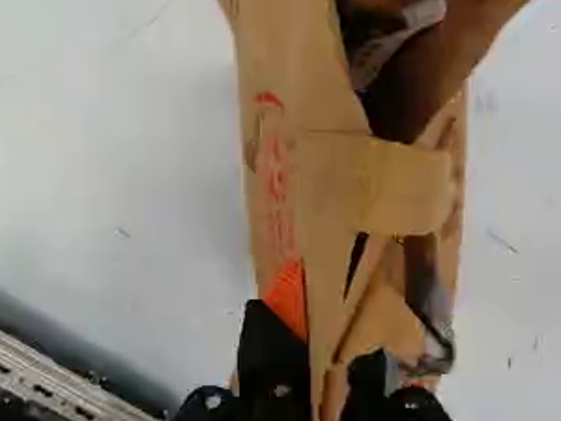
the depth at the surface at (143,388)? (in centimetres) Answer: 58.2
Depth to the surface at (546,96), please. (in centimetres) Answer: 41.7
Distance between the surface at (156,369) and the surface at (187,296) please
(in centimetres) Answer: 11.7
What's the distance to the surface at (187,296) from the camera position? (in centimetres) Answer: 53.1
Under 100 cm from the camera, the surface at (156,369)? Write 1 for yes and 0 for no. Answer: 1
Which one is more distant from the lens: the surface at (206,332) or the surface at (515,113)? Answer: surface at (206,332)
